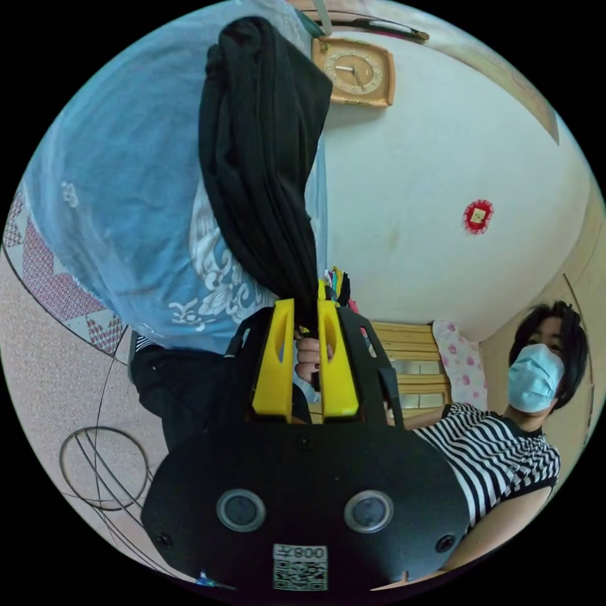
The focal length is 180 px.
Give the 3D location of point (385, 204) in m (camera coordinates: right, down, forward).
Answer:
(0.633, -0.839, 1.204)

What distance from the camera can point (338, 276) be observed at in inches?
65.00

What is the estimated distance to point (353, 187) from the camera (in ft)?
3.80

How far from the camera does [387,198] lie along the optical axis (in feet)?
3.80

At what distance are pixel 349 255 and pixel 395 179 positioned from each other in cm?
87.0

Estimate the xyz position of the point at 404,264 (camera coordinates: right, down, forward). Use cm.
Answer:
(102.7, -46.3, 165.9)

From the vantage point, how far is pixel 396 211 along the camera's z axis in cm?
122.6

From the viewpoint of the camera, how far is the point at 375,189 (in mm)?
1125

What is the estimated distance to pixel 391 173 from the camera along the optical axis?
983mm

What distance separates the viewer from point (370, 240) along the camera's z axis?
152.7 cm

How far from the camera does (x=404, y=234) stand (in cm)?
138.3

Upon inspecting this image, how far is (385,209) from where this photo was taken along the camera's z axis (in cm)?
124.7

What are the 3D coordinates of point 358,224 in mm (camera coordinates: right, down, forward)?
(451, -738, 1420)
